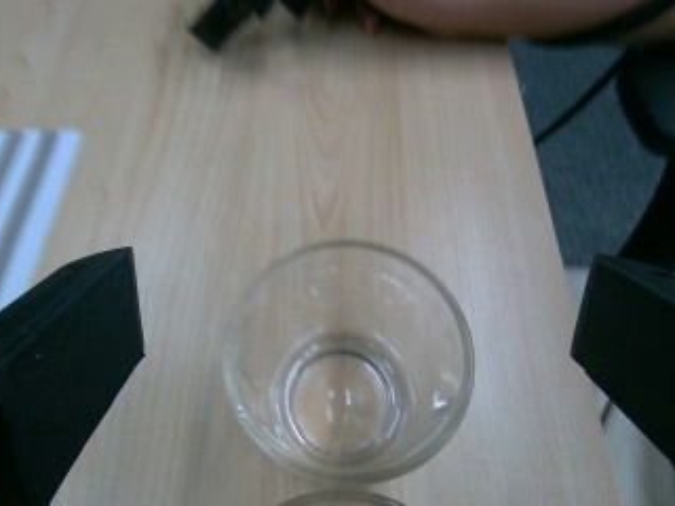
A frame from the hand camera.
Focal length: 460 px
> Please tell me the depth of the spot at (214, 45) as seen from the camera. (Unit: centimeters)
Roughly 31.1 cm.
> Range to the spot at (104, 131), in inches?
Roughly 11.3 in.
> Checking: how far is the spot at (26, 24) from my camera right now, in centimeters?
Roughly 33.6 cm.
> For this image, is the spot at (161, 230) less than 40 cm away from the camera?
Yes.
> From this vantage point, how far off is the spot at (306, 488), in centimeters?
Roughly 19.4 cm.
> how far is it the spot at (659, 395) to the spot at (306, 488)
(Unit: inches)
Roughly 6.1 in.
